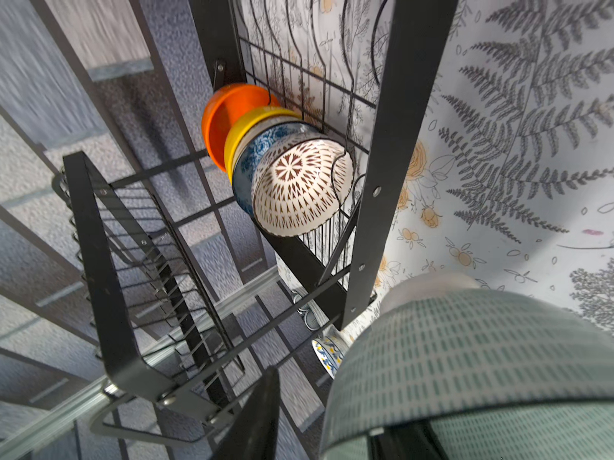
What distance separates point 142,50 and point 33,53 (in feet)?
0.37

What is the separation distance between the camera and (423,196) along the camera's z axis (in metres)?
0.23

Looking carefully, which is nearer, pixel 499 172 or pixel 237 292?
pixel 499 172

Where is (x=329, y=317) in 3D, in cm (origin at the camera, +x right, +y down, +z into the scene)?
(3.4, 12.1, 38.1)

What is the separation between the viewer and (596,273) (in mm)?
146

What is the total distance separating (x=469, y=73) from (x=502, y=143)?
0.05 m

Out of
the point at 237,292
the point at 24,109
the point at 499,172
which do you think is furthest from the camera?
the point at 237,292

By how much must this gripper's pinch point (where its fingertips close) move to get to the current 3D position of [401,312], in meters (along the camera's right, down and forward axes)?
(0.032, -0.021, 0.004)

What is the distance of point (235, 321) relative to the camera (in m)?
0.82

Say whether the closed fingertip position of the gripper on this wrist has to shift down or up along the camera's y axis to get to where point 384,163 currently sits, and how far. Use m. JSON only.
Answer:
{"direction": "up", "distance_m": 0.093}

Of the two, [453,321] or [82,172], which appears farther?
[82,172]

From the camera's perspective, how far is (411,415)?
2.49 inches

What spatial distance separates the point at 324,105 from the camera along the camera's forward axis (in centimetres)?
27.7

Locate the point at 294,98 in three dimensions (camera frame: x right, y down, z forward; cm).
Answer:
(-1.4, -14.8, 31.3)

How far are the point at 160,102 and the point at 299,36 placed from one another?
0.28 meters

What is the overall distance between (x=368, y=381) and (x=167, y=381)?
6.16 inches

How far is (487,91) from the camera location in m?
0.15

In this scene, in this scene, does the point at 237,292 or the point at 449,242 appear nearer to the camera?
the point at 449,242

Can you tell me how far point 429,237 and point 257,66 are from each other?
0.29 m

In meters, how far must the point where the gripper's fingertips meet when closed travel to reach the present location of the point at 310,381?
0.70

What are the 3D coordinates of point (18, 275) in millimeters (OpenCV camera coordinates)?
(-483, 71, 456)

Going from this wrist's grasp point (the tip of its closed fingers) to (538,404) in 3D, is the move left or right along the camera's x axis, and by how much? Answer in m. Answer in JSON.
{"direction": "right", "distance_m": 0.045}

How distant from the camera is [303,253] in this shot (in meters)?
0.45

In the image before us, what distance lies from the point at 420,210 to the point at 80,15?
1.472 ft

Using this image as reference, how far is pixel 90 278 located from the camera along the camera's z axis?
0.19 meters

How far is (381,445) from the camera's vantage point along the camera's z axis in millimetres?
66

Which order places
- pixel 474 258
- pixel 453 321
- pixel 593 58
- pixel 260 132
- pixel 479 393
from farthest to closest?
1. pixel 260 132
2. pixel 474 258
3. pixel 593 58
4. pixel 453 321
5. pixel 479 393
